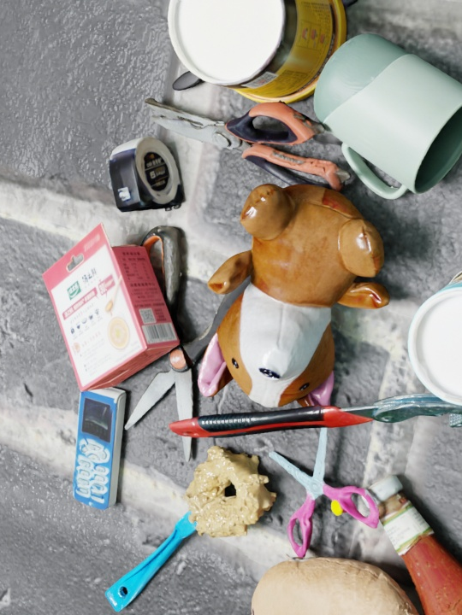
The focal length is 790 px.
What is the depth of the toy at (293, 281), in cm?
63.1
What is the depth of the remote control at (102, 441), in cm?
79.7
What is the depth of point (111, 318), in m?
0.724
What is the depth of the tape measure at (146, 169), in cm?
71.5
